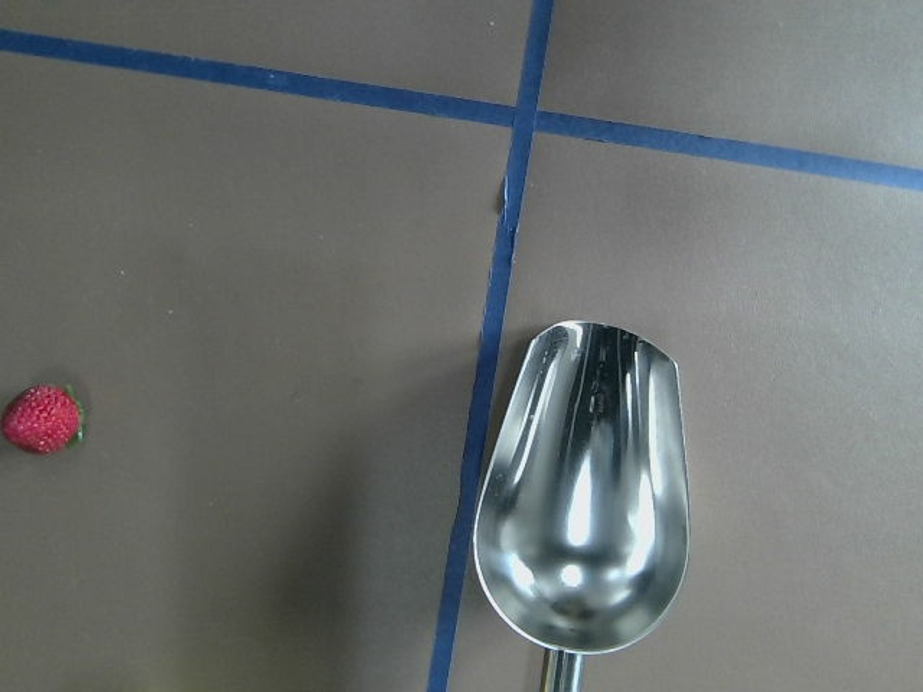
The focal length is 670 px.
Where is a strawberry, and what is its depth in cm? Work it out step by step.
Position in the image: (41, 418)
Edges: (41, 384), (41, 454)
Size in the image = 454 - 384 = 70 px
Physical size ≈ 3.3 cm
Depth = focal length × physical size / size in the image = 670 × 3.3 / 70 = 31.6 cm
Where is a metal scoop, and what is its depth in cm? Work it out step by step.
Position in the image: (584, 489)
Edges: (476, 506), (688, 506)
Size in the image = 688 - 476 = 212 px
Physical size ≈ 10.1 cm
Depth = focal length × physical size / size in the image = 670 × 10.1 / 212 = 31.9 cm
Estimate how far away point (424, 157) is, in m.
0.32
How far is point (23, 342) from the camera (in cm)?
32.9
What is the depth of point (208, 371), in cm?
33.1
